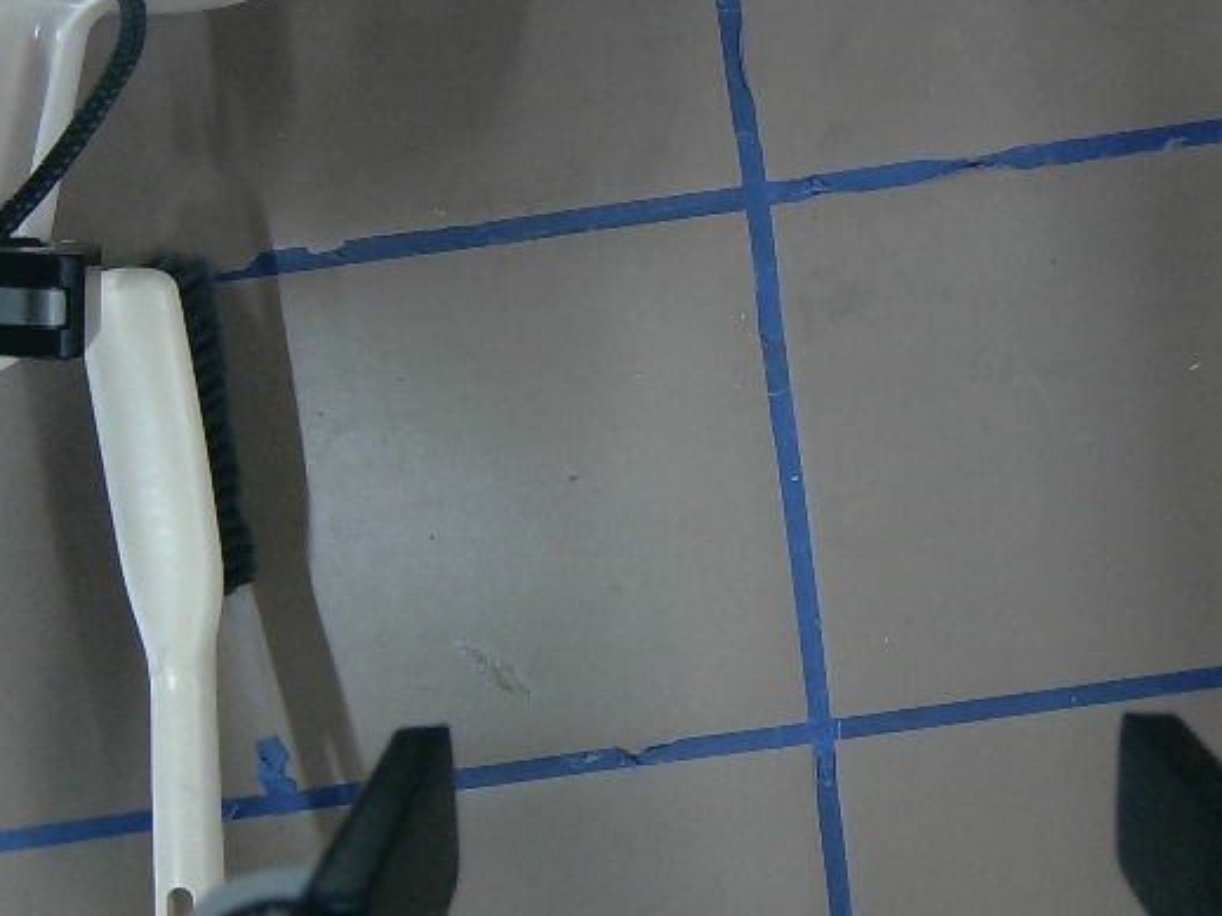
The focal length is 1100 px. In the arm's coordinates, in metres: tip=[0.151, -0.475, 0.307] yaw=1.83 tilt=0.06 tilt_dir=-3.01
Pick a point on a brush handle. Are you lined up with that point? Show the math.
Brush handle: at (140, 368)
Going straight down, the gripper lands at: (722, 446)
Offset right in the picture: about -0.222 m
Offset up in the picture: about 0.041 m
Picture right, in the arm's axes = (cos(yaw), sin(yaw)) = (cos(1.83), sin(1.83)) = (-0.256, 0.967)
Picture up, in the arm's axes = (-sin(yaw), cos(yaw)) = (-0.967, -0.256)
Move = offset right * picture right + offset up * picture up = -0.222 * (-0.256, 0.967) + 0.041 * (-0.967, -0.256) = (0.017, -0.225) m
New position = tip + move = (0.151, -0.475) + (0.017, -0.225) = (0.168, -0.700) m
Distance to move = sqrt(0.017^2 + (-0.225)^2) = 0.226 m
Lined up (within 0.02 m)? 0.226 >= 0.02, so no
